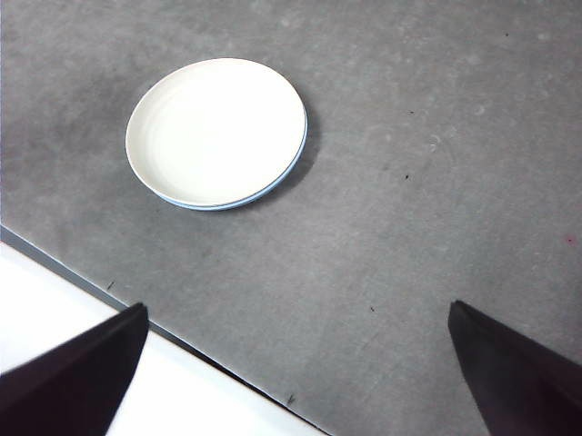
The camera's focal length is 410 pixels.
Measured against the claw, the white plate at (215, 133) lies left.
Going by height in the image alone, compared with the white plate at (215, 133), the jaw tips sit lower.
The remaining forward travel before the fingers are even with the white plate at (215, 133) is 38.7 cm.
